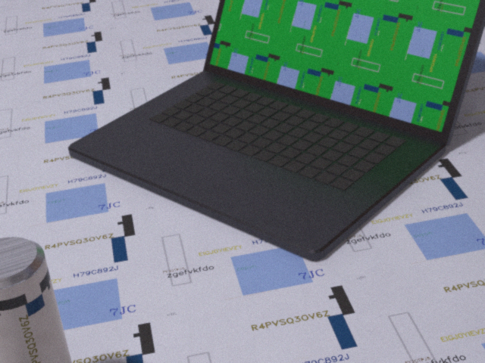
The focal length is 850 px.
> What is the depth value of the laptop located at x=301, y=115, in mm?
936mm.
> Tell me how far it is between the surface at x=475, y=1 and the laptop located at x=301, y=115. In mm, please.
I get 216mm.
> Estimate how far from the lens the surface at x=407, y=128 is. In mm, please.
890mm from the camera.
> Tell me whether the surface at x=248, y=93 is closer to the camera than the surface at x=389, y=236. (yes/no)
no
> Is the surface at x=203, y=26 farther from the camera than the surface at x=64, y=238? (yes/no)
yes
